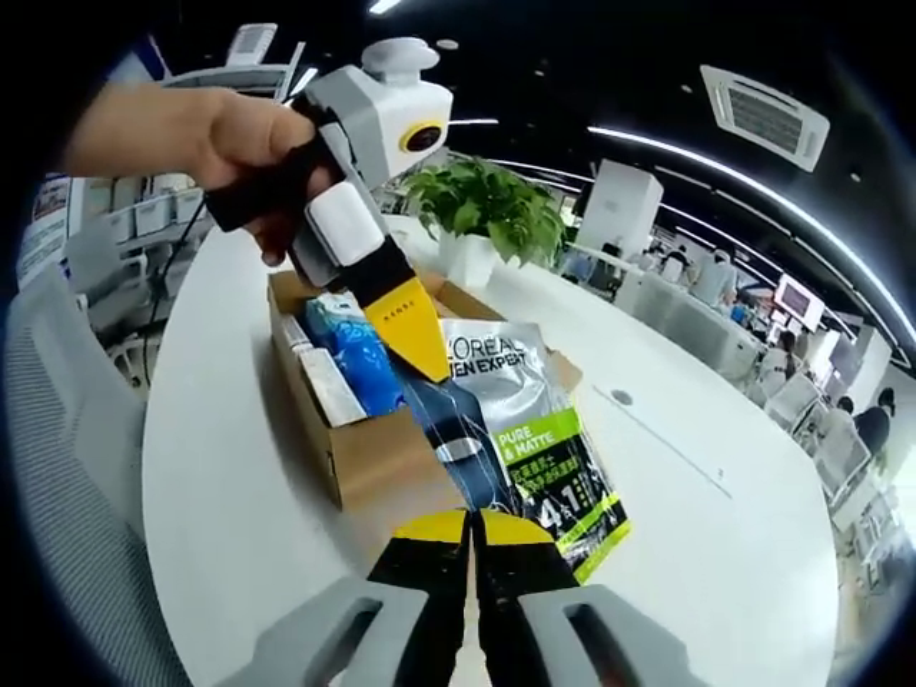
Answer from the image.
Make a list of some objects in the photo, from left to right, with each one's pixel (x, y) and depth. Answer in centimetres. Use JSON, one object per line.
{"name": "blue plastic package", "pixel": [335, 322], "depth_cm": 30.2}
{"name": "white box", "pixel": [339, 407], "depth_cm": 19.7}
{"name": "brown cardboard box", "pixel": [385, 465], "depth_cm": 19.3}
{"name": "green potted plant", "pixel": [483, 212], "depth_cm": 56.8}

